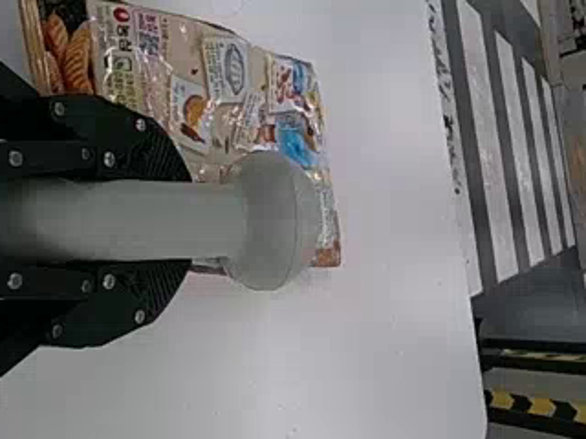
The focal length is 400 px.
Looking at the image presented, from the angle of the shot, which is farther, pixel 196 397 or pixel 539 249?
pixel 539 249

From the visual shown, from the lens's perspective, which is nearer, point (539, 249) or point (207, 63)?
point (207, 63)

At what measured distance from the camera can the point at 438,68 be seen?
2537 mm

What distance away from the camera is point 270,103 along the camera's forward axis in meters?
0.26

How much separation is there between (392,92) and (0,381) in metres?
0.46

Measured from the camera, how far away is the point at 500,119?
3395mm

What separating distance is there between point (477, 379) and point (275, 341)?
1.320ft

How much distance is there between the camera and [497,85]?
3466mm

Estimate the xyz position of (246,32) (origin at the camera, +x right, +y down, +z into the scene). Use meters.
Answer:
(-0.038, -0.155, 0.329)

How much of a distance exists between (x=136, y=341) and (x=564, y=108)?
7036mm

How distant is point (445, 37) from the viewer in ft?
8.86

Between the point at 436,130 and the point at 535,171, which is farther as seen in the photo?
the point at 535,171

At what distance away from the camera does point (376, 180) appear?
43.8 centimetres

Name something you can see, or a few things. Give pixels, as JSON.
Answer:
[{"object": "scanner", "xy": [271, 220]}]

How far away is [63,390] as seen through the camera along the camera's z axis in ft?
0.68

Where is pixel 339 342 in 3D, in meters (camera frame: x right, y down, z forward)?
(0.043, 0.113, 0.360)

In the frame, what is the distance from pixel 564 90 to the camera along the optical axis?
574.4 centimetres

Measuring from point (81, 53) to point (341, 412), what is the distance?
0.33 meters
